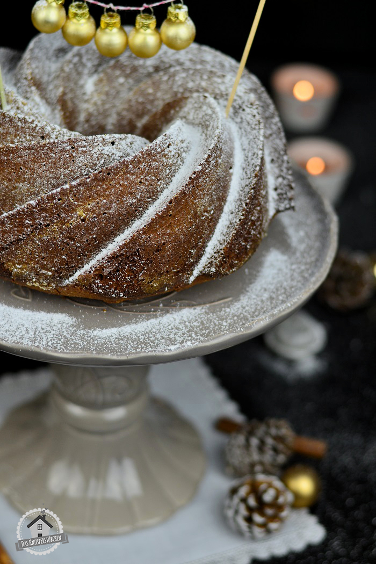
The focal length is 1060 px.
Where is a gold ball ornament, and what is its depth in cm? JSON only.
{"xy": [178, 27], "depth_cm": 60.0}
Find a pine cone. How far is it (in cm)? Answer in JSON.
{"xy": [258, 505], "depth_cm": 68.2}
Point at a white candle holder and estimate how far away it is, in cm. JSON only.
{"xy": [323, 165], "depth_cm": 91.1}
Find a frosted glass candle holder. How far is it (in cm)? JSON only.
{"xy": [304, 96], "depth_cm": 98.3}
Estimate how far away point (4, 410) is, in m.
0.776
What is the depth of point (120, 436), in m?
0.739
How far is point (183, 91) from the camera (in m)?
0.641
